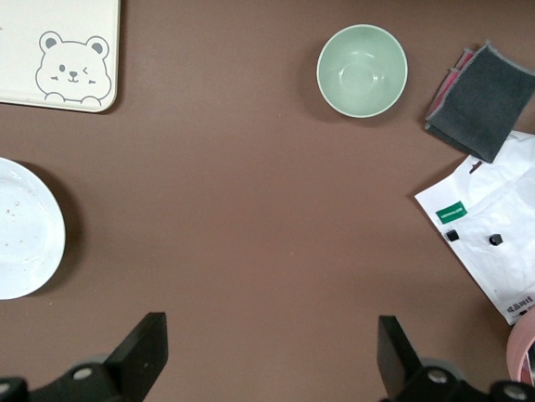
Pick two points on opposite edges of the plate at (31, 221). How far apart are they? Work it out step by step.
True span ≈ 18.2 cm
Opposite edges: (32, 174), (32, 291)
Apparent span = 291 − 174 = 117 px
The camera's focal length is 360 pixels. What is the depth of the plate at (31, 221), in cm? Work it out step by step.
Depth = focal length × true span / apparent span = 360 × 18.2 / 117 = 56.0 cm
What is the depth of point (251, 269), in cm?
57.4
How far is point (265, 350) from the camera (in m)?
0.592
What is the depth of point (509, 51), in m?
0.518
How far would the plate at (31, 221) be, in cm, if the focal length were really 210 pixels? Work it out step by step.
Depth = focal length × true span / apparent span = 210 × 18.2 / 117 = 32.7 cm
